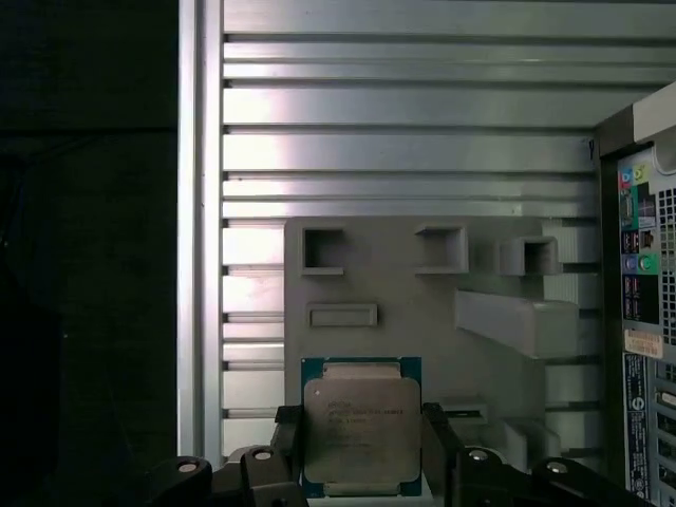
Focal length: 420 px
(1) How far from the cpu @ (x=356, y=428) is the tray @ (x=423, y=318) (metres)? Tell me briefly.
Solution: Approximately 0.208m.
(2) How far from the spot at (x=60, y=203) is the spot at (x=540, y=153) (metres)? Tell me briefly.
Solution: Approximately 1.236m.
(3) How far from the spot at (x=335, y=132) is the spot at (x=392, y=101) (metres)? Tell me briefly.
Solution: Approximately 0.056m.
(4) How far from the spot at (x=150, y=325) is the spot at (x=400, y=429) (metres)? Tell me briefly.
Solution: Approximately 1.148m.
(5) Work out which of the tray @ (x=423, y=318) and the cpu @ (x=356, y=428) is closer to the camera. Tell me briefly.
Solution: Going with the cpu.
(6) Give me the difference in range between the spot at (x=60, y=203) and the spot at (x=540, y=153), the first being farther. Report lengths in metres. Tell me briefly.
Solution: Roughly 0.794m farther from the camera.
